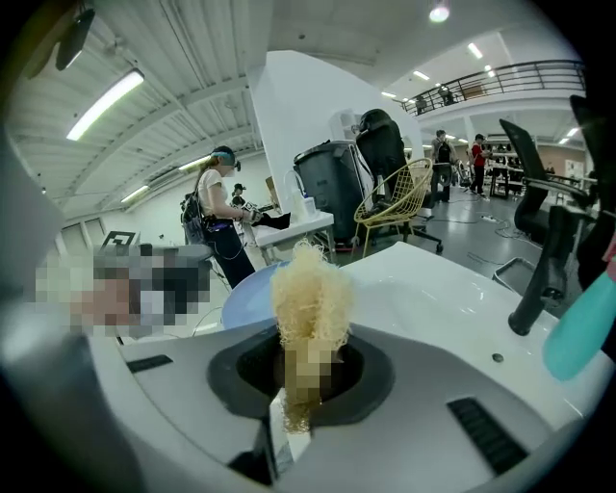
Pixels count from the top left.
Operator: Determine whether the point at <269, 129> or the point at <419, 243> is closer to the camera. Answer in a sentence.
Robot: Of the point at <419, 243> and the point at <269, 129>, the one nearer the lens is the point at <419, 243>.
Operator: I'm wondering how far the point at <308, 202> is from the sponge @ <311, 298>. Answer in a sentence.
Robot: The actual distance between the sponge @ <311, 298> and the point at <308, 202> is close to 36.4 in.
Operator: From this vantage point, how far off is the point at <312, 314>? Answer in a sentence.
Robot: The z-distance from the camera to the point at <312, 314> is 2.9 in.
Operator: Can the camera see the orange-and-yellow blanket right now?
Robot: no
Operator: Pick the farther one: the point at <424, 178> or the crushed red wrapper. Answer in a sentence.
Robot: There isn't a crushed red wrapper in this view.
